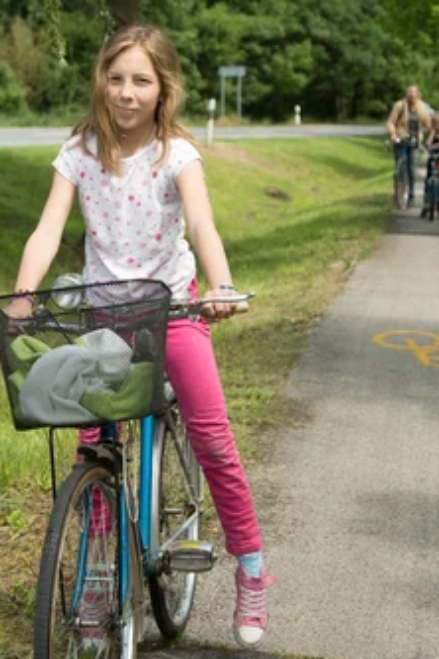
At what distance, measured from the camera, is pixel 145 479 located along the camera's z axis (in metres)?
4.04

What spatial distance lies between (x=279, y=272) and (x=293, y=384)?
6.53 meters

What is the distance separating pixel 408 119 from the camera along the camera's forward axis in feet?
66.9

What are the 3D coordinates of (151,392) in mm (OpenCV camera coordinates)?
(-173, 161, 3473)

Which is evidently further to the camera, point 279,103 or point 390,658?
point 279,103

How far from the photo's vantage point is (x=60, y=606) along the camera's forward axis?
138 inches

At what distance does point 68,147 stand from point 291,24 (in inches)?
2839

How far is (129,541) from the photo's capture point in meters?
3.80

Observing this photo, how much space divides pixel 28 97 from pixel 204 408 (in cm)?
5321

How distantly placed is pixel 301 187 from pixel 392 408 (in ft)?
92.2

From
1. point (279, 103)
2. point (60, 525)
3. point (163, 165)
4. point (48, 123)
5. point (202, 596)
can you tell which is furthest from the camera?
point (279, 103)

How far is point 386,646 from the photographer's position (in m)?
4.55

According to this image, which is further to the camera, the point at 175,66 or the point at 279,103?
the point at 279,103

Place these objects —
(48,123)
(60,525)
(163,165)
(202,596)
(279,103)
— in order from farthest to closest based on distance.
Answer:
(279,103), (48,123), (202,596), (163,165), (60,525)

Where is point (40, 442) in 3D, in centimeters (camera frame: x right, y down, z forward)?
(-90, 57, 690)

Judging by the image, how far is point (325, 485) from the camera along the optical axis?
650 centimetres

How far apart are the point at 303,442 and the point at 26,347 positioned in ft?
13.4

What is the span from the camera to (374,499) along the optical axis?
6307 mm

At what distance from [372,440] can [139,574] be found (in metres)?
3.73

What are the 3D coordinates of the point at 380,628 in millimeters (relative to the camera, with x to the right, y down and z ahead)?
(554, 1026, 4703)

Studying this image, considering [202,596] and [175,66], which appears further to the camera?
[202,596]

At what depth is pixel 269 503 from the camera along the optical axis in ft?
20.3

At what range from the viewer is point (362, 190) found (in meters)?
31.4
